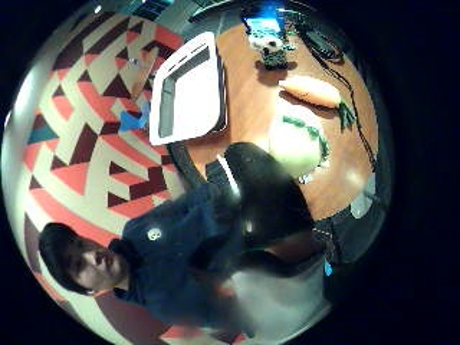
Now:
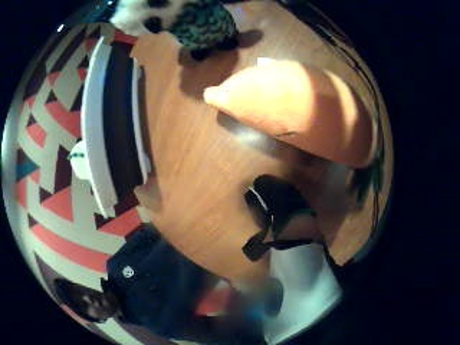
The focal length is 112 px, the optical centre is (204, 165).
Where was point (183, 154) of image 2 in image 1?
[258, 111]
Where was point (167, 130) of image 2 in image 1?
[247, 99]
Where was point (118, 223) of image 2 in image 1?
[132, 205]
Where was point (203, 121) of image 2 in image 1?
[272, 96]
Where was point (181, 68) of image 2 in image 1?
[258, 71]
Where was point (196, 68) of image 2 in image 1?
[267, 73]
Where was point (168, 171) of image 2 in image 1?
[243, 123]
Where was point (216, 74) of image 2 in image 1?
[278, 77]
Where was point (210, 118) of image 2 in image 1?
[276, 95]
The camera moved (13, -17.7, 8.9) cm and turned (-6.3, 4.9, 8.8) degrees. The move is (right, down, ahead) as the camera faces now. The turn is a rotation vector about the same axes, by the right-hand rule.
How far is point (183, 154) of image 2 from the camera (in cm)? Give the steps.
In image 1: (258, 111)
Lens distortion: too large to triangulate
Estimated depth ≈ 16.9 cm
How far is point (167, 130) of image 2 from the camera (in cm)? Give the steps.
In image 1: (247, 99)
Lens distortion: too large to triangulate
Estimated depth ≈ 17.8 cm
